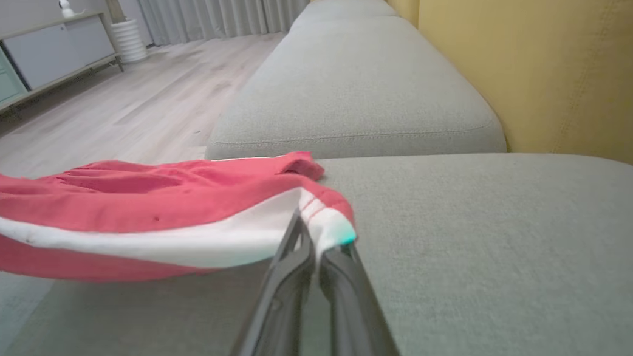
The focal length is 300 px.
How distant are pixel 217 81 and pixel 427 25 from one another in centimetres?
145.2

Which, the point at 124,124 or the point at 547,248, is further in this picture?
the point at 124,124

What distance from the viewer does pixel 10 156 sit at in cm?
145.6

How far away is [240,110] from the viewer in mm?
607

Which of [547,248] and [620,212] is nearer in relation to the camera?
[547,248]

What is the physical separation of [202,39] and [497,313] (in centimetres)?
406.3

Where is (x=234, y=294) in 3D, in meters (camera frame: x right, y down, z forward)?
(-0.061, 0.086, 0.216)

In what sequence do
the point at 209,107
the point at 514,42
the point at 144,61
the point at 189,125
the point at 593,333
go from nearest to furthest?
the point at 593,333 → the point at 514,42 → the point at 189,125 → the point at 209,107 → the point at 144,61

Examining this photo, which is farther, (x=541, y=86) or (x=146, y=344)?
(x=541, y=86)

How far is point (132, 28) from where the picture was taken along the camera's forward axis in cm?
282.9

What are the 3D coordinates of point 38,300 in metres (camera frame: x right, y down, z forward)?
(-0.226, 0.099, 0.228)

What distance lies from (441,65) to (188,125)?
4.003ft

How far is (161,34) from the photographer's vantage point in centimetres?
357.3

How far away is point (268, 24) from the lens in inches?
134.53

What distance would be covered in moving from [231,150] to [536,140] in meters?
0.506

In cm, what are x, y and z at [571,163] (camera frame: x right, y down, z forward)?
(29.2, -1.6, 33.8)

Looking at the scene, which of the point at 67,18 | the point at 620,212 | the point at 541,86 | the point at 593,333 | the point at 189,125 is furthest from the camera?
the point at 67,18

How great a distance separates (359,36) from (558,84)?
0.683 m

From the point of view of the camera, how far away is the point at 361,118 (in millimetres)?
524

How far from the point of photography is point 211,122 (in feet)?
4.869

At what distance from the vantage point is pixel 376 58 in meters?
0.750

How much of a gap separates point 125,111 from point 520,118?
200.0 centimetres

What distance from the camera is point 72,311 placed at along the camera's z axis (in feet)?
0.711
